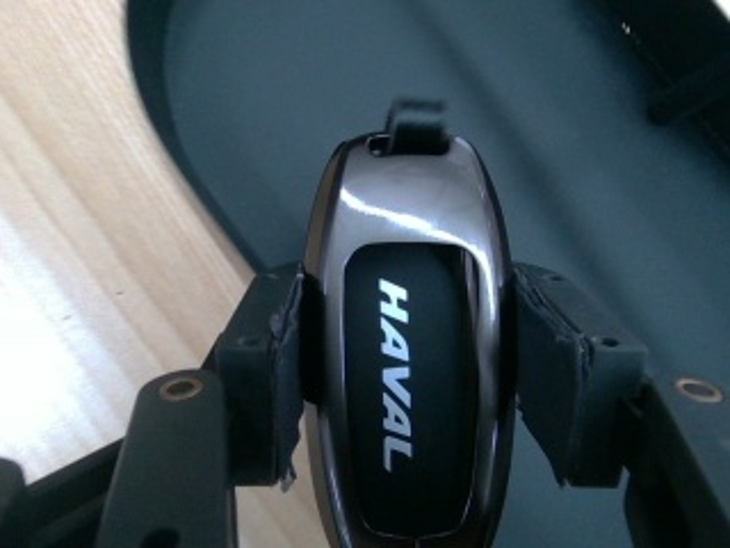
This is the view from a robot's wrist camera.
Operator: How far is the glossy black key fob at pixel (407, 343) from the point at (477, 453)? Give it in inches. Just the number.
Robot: 0.9
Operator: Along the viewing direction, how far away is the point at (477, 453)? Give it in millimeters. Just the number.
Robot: 88
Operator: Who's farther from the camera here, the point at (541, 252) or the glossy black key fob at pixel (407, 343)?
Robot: point at (541, 252)
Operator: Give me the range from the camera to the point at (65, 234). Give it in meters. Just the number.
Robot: 0.162
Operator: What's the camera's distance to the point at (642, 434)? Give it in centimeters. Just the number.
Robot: 6.8
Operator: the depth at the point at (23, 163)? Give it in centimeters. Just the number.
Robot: 16.3
